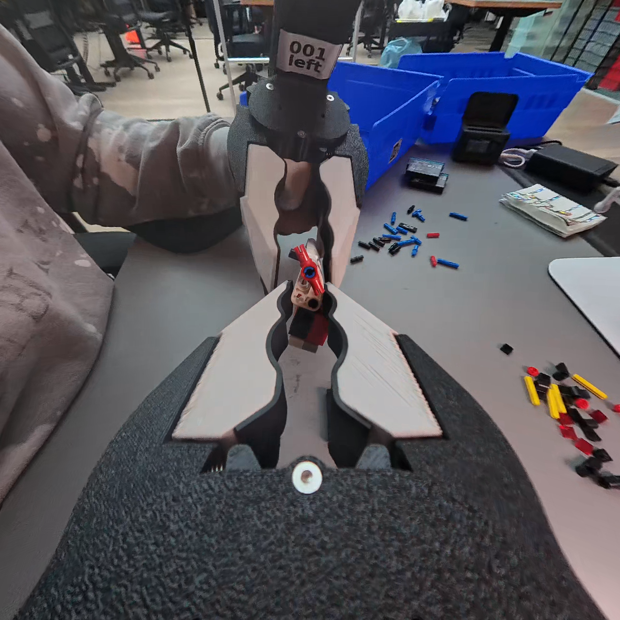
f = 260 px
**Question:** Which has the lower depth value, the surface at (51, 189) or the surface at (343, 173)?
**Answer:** surface at (343, 173)

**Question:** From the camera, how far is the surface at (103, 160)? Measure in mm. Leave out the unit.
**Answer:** 266

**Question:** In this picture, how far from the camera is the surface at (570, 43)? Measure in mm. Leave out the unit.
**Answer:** 3646

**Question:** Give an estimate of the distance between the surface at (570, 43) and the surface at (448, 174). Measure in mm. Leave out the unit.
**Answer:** 5875

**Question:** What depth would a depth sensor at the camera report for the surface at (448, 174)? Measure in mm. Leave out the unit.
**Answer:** 416

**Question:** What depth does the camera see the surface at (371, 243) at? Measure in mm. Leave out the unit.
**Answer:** 322

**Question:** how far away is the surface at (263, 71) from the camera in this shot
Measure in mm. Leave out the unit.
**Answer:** 3031

